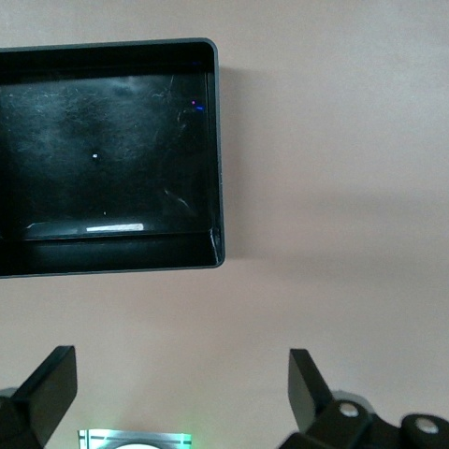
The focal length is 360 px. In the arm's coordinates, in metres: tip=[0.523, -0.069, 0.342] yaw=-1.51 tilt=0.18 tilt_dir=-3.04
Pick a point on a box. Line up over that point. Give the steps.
Box: at (217, 169)
Going straight down, the gripper lands at: (197, 196)
Offset right in the image ~ 0.025 m
Offset up in the image ~ 0.049 m
Image right, in the arm's axes = (cos(yaw), sin(yaw)) = (cos(-1.51), sin(-1.51)) = (0.061, -0.998)
Image up, in the arm's axes = (-sin(yaw), cos(yaw)) = (0.998, 0.061)
Move = offset right * image right + offset up * image up = 0.025 * (0.061, -0.998) + 0.049 * (0.998, 0.061) = (0.050, -0.022) m
Target = tip + move = (0.523, -0.069) + (0.050, -0.022) = (0.573, -0.091) m
Distance to move = sqrt(0.050**2 + (-0.022)**2) = 0.055 m
Lined up to begin with (within 0.02 m)? 0.055 >= 0.02, so no
